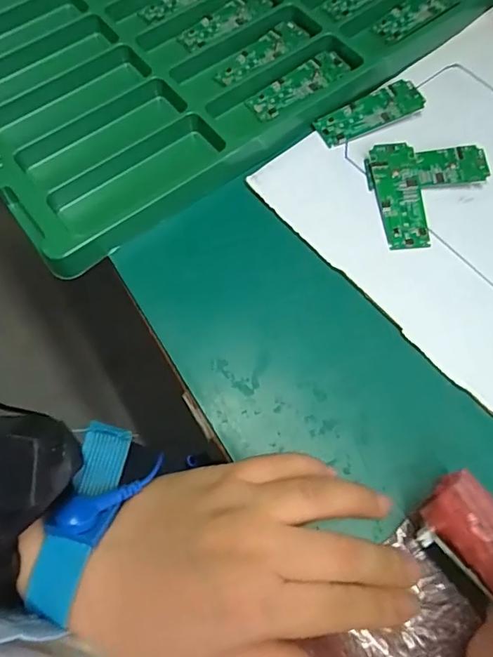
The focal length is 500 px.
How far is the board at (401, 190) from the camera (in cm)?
30.7
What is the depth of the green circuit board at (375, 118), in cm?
33.2
